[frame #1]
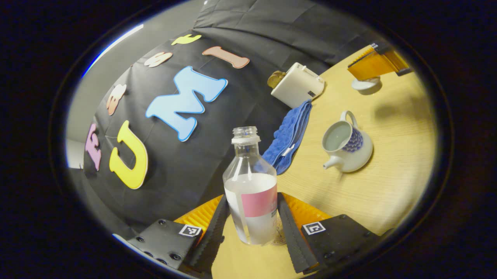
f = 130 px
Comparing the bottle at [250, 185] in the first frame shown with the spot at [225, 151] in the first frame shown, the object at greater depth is the spot at [225, 151] in the first frame shown.
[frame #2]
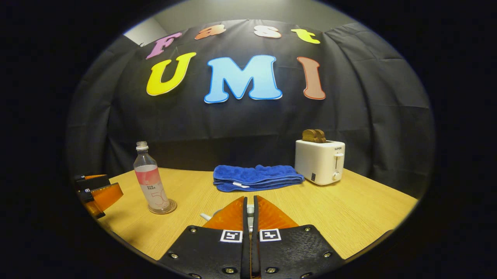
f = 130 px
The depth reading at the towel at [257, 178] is 43.5 centimeters.
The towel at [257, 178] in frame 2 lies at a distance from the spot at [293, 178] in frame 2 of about 13.1 centimeters.
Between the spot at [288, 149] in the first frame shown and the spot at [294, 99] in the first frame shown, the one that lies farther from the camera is the spot at [294, 99] in the first frame shown.
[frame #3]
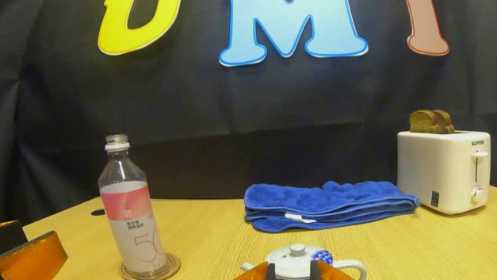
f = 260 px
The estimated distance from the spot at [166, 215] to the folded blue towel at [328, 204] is 36.2 centimeters.
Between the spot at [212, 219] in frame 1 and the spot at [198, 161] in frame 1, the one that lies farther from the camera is the spot at [198, 161] in frame 1.
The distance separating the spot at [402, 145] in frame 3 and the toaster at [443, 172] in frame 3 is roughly 17.9 centimeters.
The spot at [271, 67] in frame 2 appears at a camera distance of 55.1 centimeters.
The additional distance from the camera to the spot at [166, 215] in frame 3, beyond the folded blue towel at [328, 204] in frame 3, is 10.7 centimeters.
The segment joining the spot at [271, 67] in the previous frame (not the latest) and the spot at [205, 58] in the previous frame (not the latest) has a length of 38.7 centimeters.
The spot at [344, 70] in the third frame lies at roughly 58.2 centimeters from the camera.
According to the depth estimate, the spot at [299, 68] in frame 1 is 39.3 centimeters from the camera.
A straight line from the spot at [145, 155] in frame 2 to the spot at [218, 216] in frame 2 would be 23.8 centimeters long.
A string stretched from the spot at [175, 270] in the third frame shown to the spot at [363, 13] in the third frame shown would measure 77.1 centimeters.
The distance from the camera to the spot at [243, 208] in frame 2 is 10.8 centimeters.
